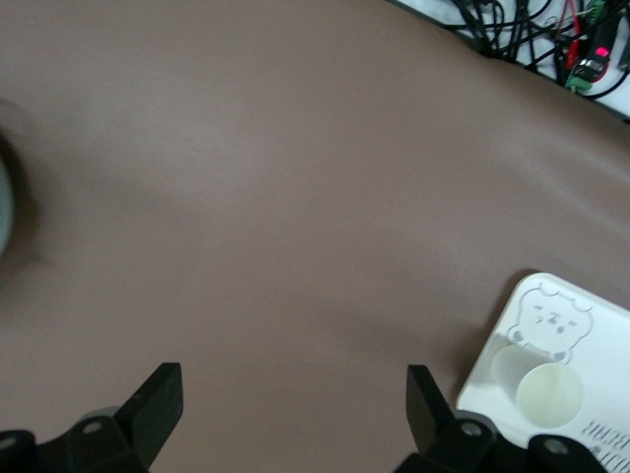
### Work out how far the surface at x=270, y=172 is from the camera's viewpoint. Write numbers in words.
Forty-seven centimetres.

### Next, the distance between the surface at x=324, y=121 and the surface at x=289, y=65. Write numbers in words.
Eight centimetres.

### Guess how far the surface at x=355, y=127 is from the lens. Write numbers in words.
Forty-six centimetres.

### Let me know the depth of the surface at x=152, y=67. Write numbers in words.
Forty-five centimetres.

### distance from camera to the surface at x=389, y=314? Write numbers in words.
Forty-nine centimetres.

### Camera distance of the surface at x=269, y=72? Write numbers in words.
Forty-five centimetres.

